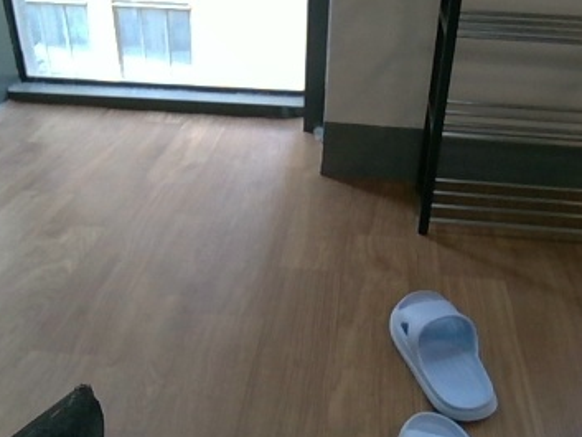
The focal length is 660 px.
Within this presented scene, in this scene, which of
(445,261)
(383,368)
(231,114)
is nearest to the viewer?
(383,368)

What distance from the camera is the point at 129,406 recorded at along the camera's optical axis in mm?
794

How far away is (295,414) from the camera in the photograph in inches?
30.83

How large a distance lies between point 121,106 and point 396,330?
1.22 m

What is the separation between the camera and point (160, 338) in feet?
3.00

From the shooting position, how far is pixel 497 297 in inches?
38.76

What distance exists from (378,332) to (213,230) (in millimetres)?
416

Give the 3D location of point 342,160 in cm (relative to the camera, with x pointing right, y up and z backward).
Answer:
(10.8, 11.9, -139.5)

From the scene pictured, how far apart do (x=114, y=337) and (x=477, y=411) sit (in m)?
0.50

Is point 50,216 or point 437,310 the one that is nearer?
point 437,310

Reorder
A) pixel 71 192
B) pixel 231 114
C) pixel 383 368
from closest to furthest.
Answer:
pixel 383 368
pixel 71 192
pixel 231 114

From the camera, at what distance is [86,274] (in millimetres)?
1068

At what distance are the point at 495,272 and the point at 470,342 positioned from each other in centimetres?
23.1

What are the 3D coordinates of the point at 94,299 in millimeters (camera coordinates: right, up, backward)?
(-299, -124, -1001)

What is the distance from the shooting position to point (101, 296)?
1.01 meters

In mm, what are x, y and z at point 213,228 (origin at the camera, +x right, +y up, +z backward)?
(-142, -20, -1213)

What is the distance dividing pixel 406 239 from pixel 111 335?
52.5 cm

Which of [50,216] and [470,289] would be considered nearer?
[470,289]

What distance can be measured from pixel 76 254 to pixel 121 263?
91mm

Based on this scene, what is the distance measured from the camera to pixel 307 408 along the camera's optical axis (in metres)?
0.79

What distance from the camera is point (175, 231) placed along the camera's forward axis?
120.2 cm

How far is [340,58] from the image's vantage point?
1.31m

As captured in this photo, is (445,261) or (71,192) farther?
(71,192)
